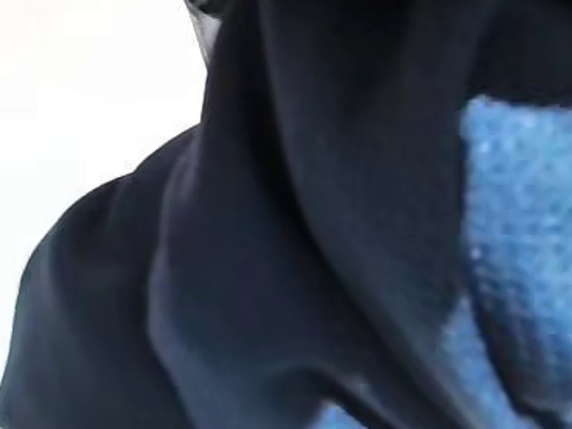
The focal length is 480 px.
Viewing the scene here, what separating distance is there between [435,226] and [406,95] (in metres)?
0.016

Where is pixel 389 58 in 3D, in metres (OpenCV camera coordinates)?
(0.013, -0.019, 0.060)

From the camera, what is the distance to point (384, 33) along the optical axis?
2.42 inches

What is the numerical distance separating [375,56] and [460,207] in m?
0.022

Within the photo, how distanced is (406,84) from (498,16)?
0.012 m

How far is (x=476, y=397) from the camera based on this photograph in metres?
0.062

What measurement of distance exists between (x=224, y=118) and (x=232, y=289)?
26 millimetres

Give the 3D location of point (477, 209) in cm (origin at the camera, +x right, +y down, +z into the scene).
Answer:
(2.2, -0.1, 5.4)

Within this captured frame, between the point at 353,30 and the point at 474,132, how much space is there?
0.022 metres

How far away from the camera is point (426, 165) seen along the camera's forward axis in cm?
5.5

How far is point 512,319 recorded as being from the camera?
57 mm

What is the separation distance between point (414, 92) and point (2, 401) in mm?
127

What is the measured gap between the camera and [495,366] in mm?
62

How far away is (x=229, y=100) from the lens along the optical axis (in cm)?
7.4

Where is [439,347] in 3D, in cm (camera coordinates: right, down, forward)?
(2.0, 1.7, 6.0)

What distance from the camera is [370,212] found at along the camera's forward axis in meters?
0.060

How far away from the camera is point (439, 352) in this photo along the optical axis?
0.060m

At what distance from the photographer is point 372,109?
6.0cm
